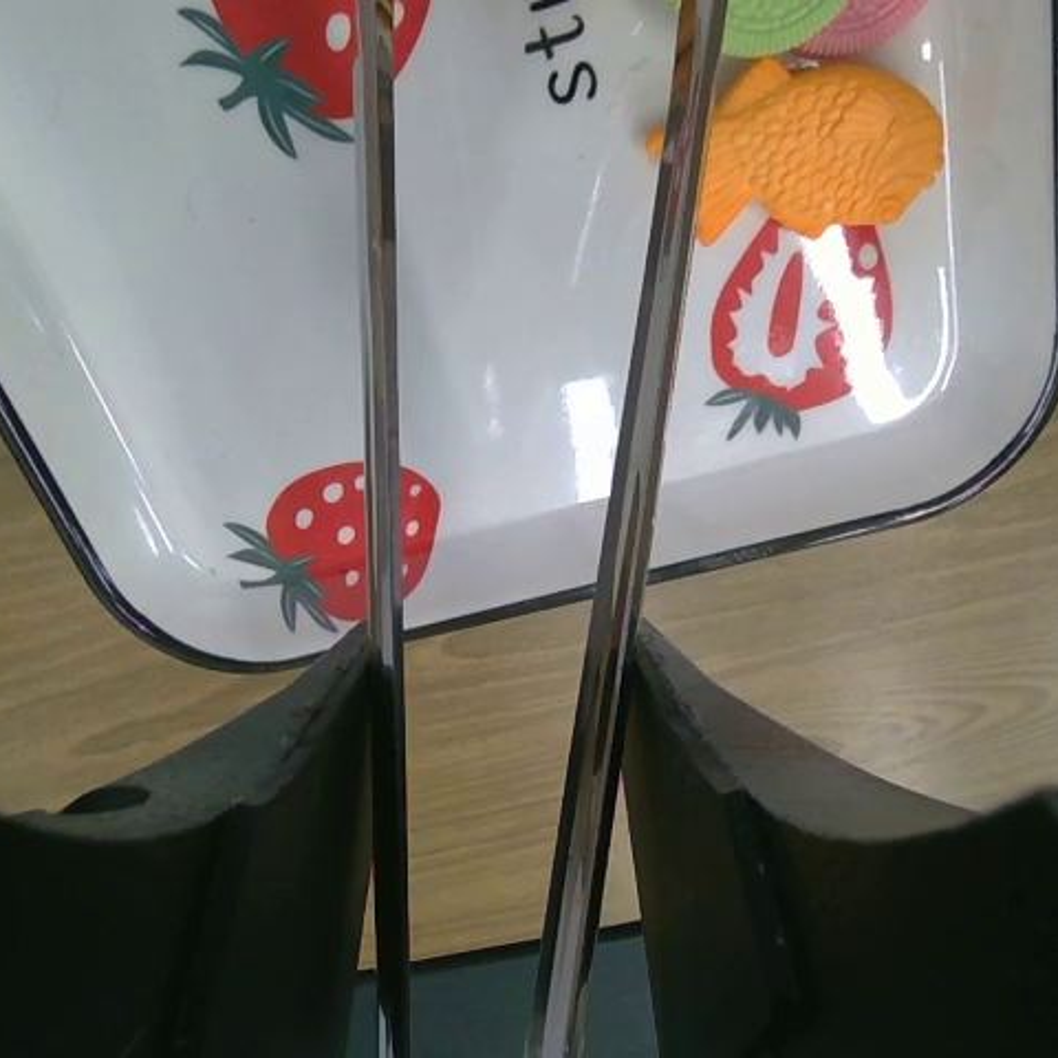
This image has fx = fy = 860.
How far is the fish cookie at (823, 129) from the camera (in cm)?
17.8
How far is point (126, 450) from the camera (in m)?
0.236
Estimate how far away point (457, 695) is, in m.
0.280
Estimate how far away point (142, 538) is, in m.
0.244
